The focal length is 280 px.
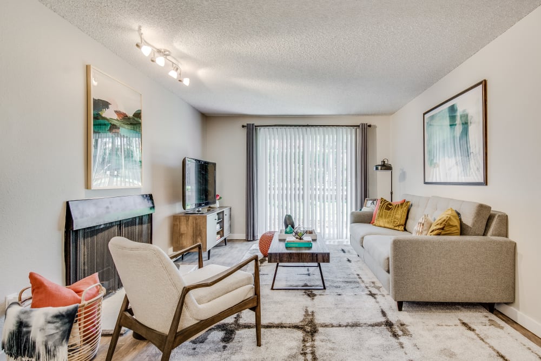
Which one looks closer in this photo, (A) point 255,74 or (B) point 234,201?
(A) point 255,74

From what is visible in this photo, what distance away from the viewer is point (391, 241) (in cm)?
244

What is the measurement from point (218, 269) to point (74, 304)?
0.90 m

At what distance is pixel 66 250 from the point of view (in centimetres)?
222

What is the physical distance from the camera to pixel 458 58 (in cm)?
294

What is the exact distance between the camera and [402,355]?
1836mm

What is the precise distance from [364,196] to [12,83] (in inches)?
197

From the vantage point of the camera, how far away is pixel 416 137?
433cm

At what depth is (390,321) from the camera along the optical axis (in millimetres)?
2289

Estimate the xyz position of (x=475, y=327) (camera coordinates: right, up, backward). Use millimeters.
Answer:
(1576, -1129, -2180)

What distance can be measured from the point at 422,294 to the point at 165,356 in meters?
2.05

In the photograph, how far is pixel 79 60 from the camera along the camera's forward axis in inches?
94.5

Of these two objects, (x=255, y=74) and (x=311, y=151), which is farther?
(x=311, y=151)

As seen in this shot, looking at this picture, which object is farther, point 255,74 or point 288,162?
point 288,162

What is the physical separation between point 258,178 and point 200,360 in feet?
13.0

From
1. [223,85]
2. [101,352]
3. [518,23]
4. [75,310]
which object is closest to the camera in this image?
[75,310]

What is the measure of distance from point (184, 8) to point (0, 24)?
1120mm

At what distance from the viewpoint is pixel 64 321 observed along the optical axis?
61.4 inches

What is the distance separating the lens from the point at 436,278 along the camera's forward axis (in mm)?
2375

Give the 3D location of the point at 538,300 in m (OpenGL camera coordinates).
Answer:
(1.97, -0.88, -2.10)

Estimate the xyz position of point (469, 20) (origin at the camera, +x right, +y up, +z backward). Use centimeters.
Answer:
(157, 126, -224)

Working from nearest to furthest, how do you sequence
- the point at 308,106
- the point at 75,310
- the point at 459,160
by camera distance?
the point at 75,310 < the point at 459,160 < the point at 308,106

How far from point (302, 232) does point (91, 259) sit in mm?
2075
